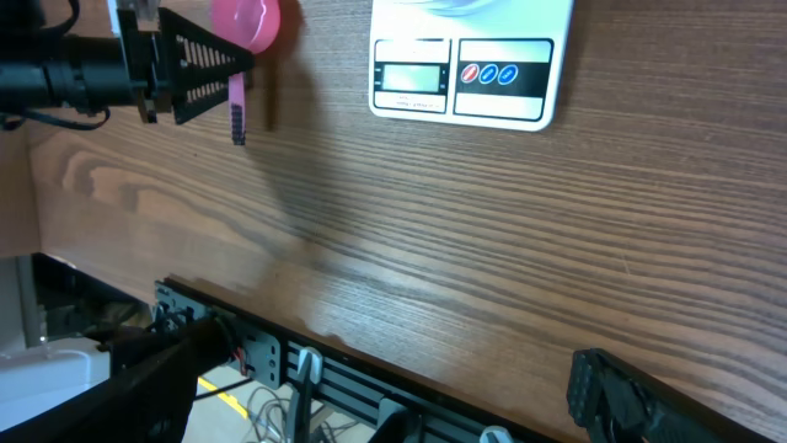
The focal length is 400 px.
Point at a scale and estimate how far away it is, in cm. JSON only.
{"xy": [465, 59], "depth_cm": 29.7}
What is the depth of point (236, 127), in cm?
40.8
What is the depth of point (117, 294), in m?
2.384
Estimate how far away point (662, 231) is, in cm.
27.2
